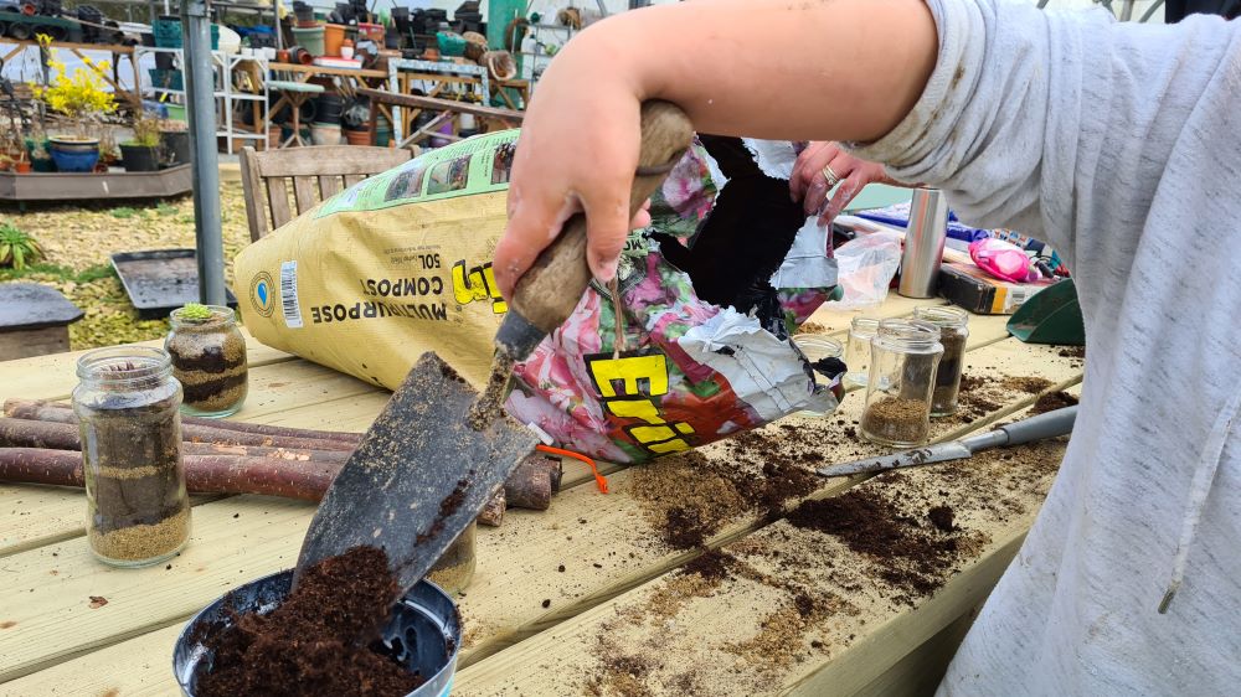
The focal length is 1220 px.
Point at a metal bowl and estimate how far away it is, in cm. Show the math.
Location: (401, 636)
Opposite edges: (183, 629), (461, 636)
Size in the image = √((461 - 183)² + (636 - 629)²) = 278 px
Physical size ≈ 13.9 cm
Depth = focal length · physical size / size in the image = 1220 · 13.9 / 278 = 61.0 cm
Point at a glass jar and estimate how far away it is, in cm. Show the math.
Location: (133, 455)
Opposite edges: (123, 346), (140, 564)
Size in the image = √((140 - 123)² + (564 - 346)²) = 219 px
Physical size ≈ 13.4 cm
Depth = focal length · physical size / size in the image = 1220 · 13.4 / 219 = 74.6 cm
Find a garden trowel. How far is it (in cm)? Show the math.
Location: (436, 403)
Opposite edges: (294, 582), (681, 113)
Size in the image = √((681 - 294)² + (582 - 113)²) = 608 px
Physical size ≈ 33.2 cm
Depth = focal length · physical size / size in the image = 1220 · 33.2 / 608 = 66.6 cm
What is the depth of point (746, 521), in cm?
87.1
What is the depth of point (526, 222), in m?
0.58
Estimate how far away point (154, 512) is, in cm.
75.0
